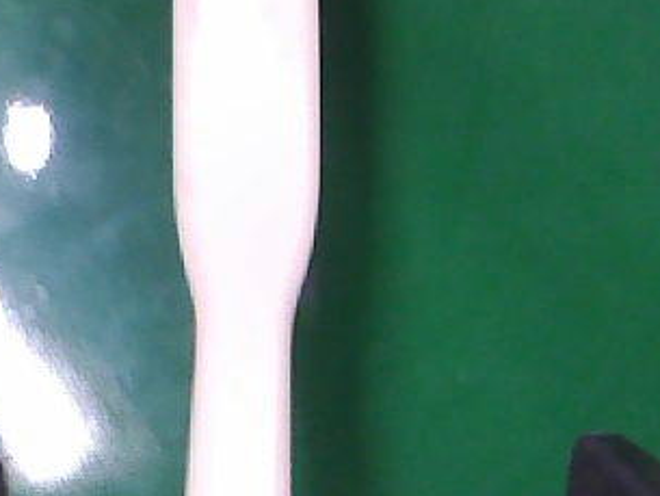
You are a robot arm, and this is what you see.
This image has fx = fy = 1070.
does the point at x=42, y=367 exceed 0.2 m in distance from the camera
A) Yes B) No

A) Yes

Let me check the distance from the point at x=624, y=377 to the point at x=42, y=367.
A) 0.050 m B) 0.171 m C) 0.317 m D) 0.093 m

B) 0.171 m

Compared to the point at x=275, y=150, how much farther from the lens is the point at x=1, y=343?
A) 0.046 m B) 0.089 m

A) 0.046 m

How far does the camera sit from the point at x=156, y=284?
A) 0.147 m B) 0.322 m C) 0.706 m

B) 0.322 m

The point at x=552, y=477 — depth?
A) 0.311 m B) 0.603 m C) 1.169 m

A) 0.311 m

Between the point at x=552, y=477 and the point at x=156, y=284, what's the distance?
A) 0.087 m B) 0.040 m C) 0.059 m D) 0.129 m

D) 0.129 m

